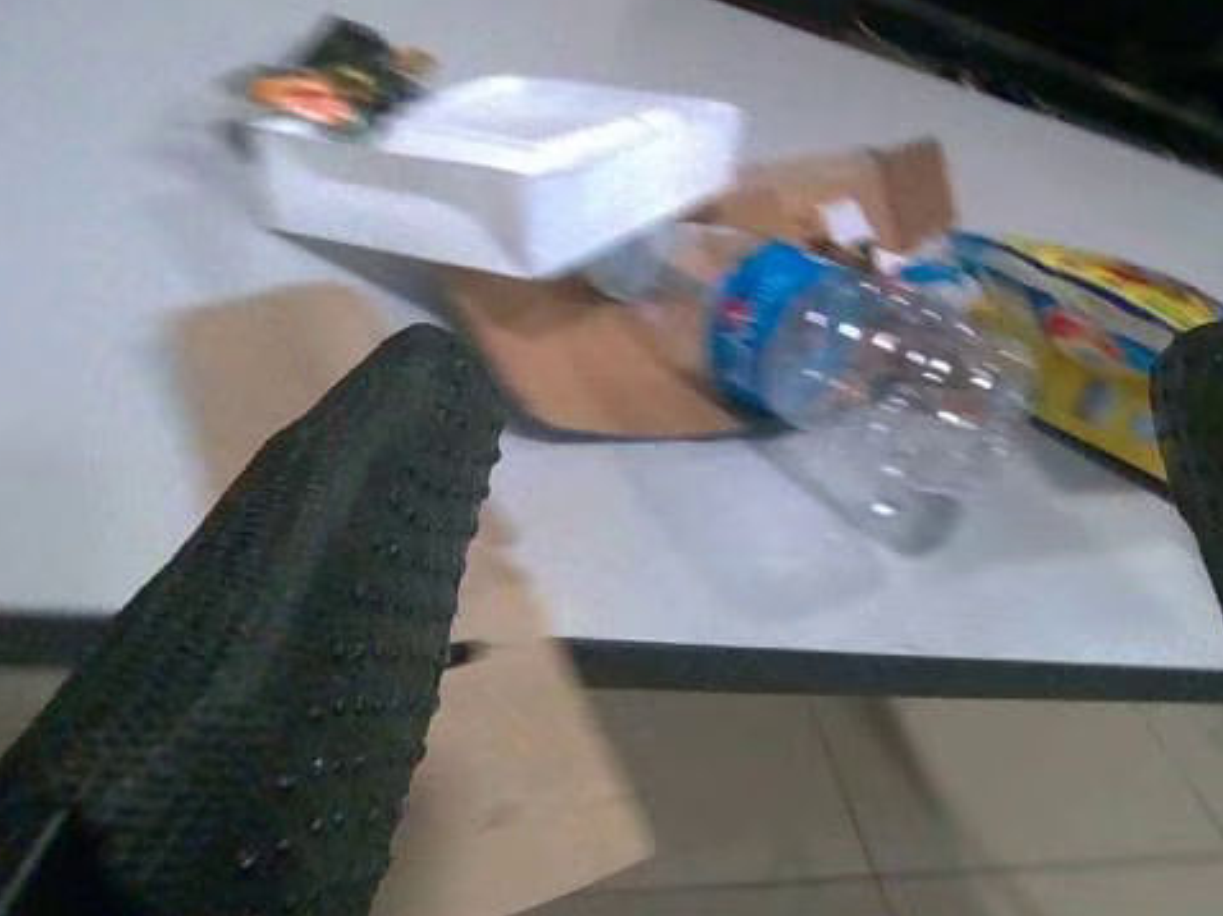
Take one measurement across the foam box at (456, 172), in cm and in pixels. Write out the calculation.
True span ≈ 15.6 cm
Edge pixels: (254, 158), (719, 191)
Span in the image = sqrt((719 - 254)^2 + (191 - 158)^2) = 466 px
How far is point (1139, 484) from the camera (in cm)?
39.0
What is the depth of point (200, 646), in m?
0.058
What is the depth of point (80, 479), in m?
0.203
